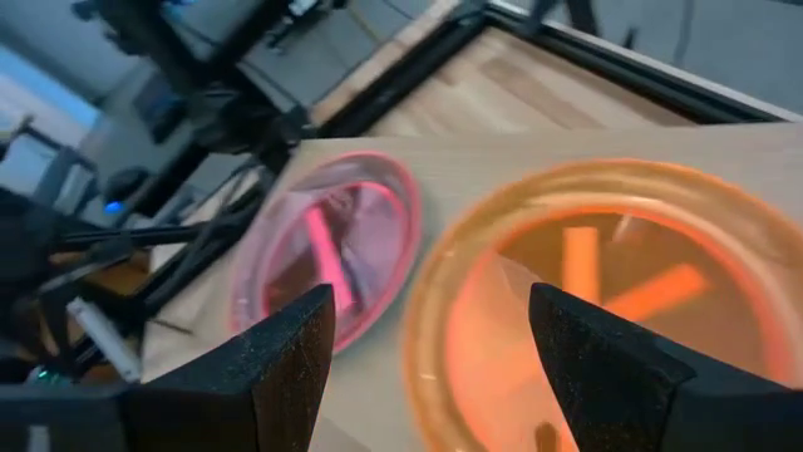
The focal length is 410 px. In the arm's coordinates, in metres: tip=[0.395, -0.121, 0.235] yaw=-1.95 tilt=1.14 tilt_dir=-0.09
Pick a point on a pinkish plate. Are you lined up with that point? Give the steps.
Pinkish plate: at (331, 251)
Going straight down, the gripper lands at: (540, 393)
Gap right in the picture ≈ -0.115 m
Gap up in the picture ≈ 0.111 m
Picture right, in the arm's axes = (cos(yaw), sin(yaw)) = (cos(-1.95), sin(-1.95)) = (-0.370, -0.929)
Picture up, in the arm's axes = (-sin(yaw), cos(yaw)) = (0.929, -0.370)
Move = gap right × picture right + gap up × picture up = -0.115 × (-0.370, -0.929) + 0.111 × (0.929, -0.370) = (0.146, 0.066) m
New position = tip + move = (0.395, -0.121) + (0.146, 0.066) = (0.541, -0.055) m
Distance to move = √(0.146² + 0.066²) = 0.160 m
Lined up (within 0.02 m)? 0.160 ≥ 0.02, so no
